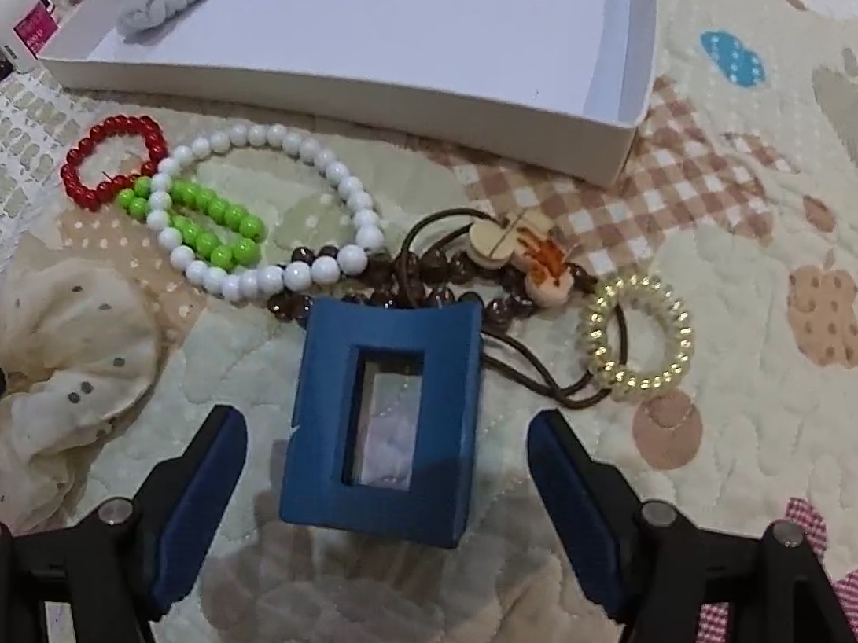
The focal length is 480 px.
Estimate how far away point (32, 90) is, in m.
0.265
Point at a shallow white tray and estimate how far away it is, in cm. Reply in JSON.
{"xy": [349, 12], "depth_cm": 21.8}
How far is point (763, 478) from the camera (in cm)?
11.4
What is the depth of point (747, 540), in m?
0.062
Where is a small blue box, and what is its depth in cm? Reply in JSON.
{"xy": [380, 456], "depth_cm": 14.0}
